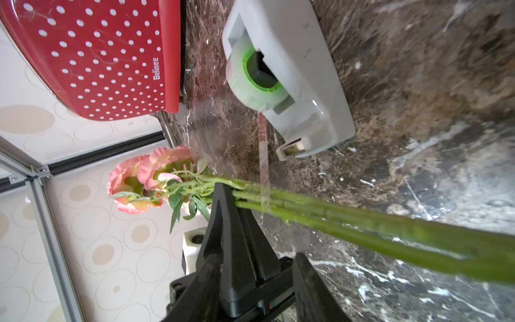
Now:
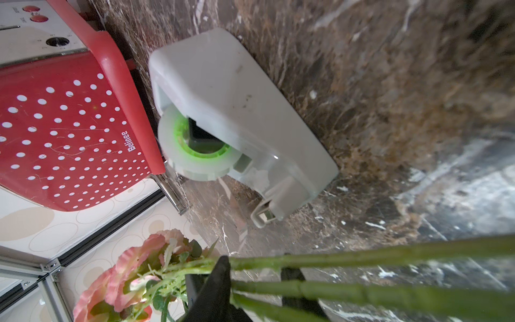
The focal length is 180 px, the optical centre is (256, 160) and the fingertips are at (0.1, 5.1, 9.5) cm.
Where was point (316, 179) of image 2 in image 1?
[339, 131]
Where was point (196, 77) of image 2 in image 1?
[276, 18]
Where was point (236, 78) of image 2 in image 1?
[304, 32]
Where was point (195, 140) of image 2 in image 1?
[258, 71]
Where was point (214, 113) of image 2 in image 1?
[283, 53]
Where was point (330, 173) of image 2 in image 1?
[349, 132]
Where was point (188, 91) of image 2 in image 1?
[268, 27]
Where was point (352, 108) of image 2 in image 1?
[384, 83]
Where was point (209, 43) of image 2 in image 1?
out of view
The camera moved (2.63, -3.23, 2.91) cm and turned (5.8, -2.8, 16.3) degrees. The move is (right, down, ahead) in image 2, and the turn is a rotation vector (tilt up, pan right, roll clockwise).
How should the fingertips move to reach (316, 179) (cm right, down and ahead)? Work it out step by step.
Same point in image 1: (339, 131)
Lens distortion: small, but non-square pixels can throw off triangulation
Depth: about 9.7 cm
Right of the camera = (x - centre x) * depth / focal length = (316 - 256) * 9.7 / 180 = 3.2 cm
Down from the camera = (y - centre y) * depth / focal length = (179 - 160) * 9.7 / 180 = 1.0 cm
From the fingertips = (right, down, depth) - fingertips = (3.2, 1.0, 9.7) - (0.1, 5.1, 9.5) = (3.1, -4.1, 0.2) cm
Between the fingers? no
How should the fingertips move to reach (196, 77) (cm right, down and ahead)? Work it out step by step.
Same point in image 1: (276, 18)
Lens distortion: small
Without the rotation = (276, 18) rotated by (-5.8, 2.8, -16.3) degrees = (248, 44)
Parallax in x = 248 - 196 = 52 px
Pixels from centre = 248 - 256 = -8 px
Depth = (focal length * move right - pixels from centre * move ahead) / parallax = (180 * 2.63 - (-8) * 2.91) / 52 = (473.4 - (-23.28)) / 52 = 496.68 / 52 = 9.6 cm
Right of the camera: about -3.2 cm
Down from the camera: about -4.1 cm
From the fingertips = (right, down, depth) - fingertips = (-3.2, -4.1, 9.6) - (0.1, 5.1, 9.5) = (-3.3, -9.2, 0.1) cm
Between the fingers? no
